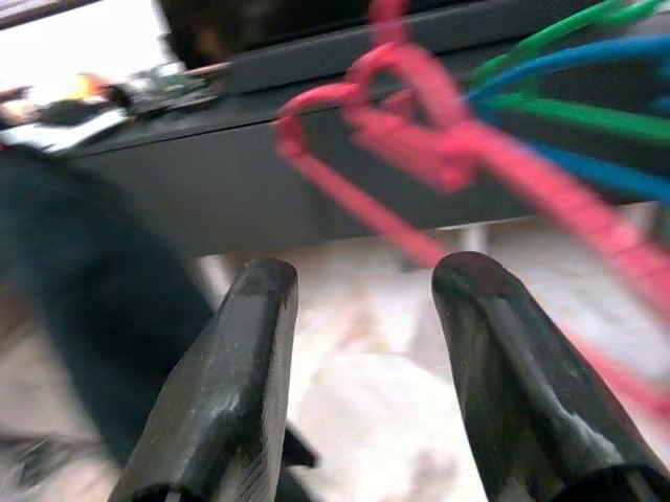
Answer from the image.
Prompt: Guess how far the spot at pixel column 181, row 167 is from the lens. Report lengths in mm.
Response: around 931 mm

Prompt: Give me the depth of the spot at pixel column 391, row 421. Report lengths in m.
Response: around 0.863 m

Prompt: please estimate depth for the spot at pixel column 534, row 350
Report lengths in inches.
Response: around 2.5 in

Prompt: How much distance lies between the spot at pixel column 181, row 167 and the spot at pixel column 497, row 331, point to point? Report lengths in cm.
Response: around 95.9 cm

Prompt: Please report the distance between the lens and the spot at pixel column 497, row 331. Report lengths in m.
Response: around 0.068 m

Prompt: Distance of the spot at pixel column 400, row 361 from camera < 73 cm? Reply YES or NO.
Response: NO

